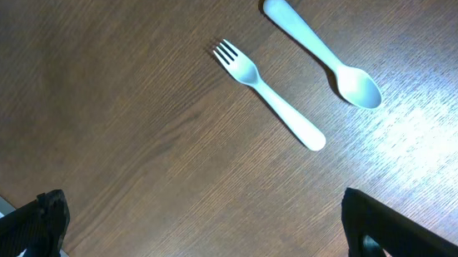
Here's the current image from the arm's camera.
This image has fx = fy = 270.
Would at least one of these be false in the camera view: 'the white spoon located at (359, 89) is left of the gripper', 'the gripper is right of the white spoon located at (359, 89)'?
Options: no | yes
yes

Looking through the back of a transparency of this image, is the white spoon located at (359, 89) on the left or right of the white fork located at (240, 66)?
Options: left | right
left

